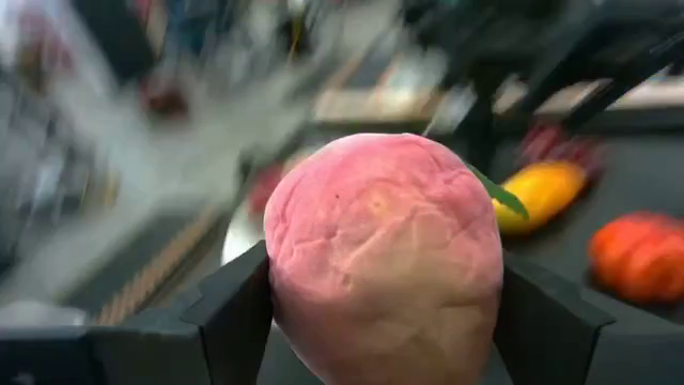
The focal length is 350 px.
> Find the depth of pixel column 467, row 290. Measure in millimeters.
81 millimeters
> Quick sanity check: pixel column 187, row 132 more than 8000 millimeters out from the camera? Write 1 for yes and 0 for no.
0
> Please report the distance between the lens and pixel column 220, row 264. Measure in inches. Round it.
19 inches
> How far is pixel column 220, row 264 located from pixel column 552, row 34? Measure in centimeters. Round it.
45 centimeters
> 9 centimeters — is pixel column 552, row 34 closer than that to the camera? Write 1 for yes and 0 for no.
0
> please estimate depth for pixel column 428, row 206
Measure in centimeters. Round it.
8 centimeters
